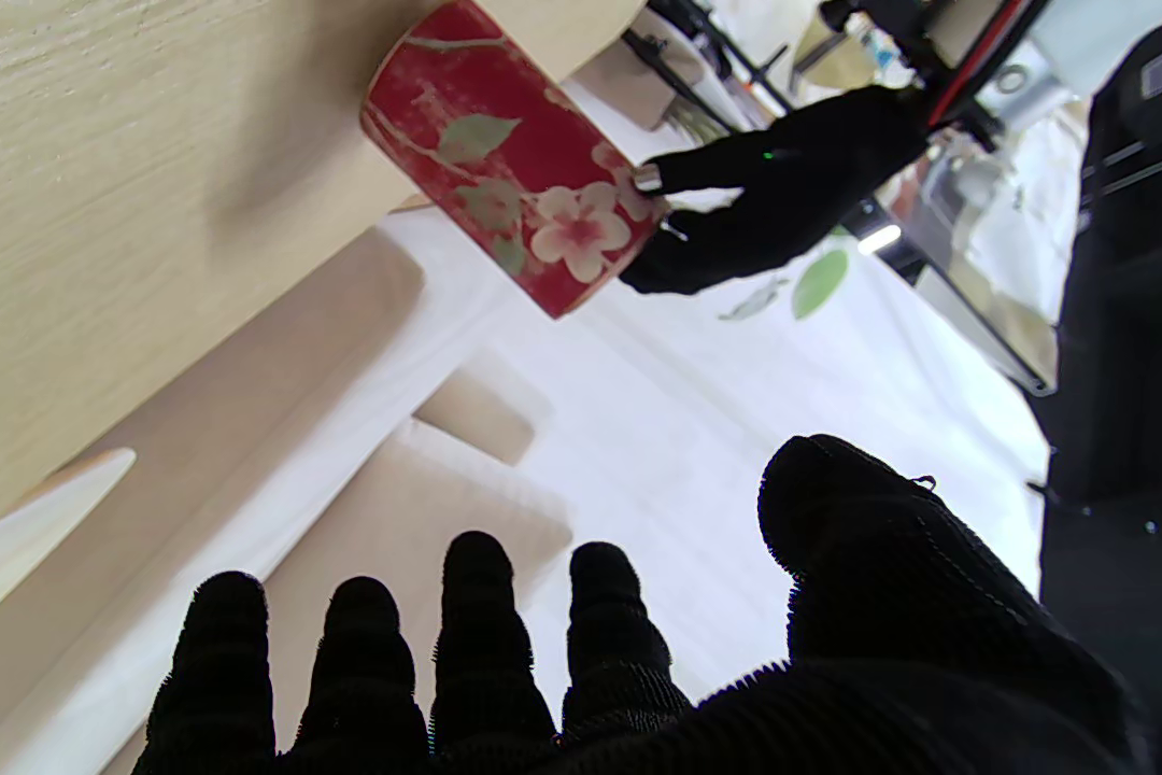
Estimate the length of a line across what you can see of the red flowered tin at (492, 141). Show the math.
Real span ≈ 16.8 cm
Opposite edges: (397, 44), (620, 271)
Span in pixels = √((620 − 397)² + (271 − 44)²) = 318 px
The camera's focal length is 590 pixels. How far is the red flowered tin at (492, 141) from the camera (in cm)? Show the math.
Distance from the camera = focal length × real span / span in pixels = 590 × 16.8 / 318 = 31.2 cm
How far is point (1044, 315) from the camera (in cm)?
130.0
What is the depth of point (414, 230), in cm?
71.7
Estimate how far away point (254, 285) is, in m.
0.47
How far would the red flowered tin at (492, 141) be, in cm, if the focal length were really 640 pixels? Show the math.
Distance from the camera = focal length × real span / span in pixels = 640 × 16.8 / 318 = 33.8 cm
